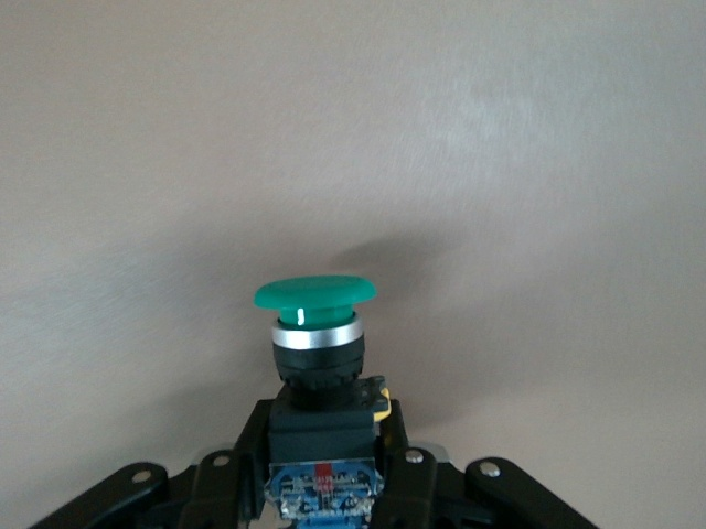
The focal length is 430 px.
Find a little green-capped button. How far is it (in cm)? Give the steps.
Location: (312, 302)
Edge pixels: (256, 305), (370, 299)
Size in the image = √((370 - 256)² + (305 - 299)²) = 114 px
Real size ≈ 3.7 cm
Distance from the camera = focal length × real size / size in the image = 430 × 3.7 / 114 = 14.0 cm
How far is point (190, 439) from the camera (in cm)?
19.1
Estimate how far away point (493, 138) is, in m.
0.167
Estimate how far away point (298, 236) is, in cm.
17.5
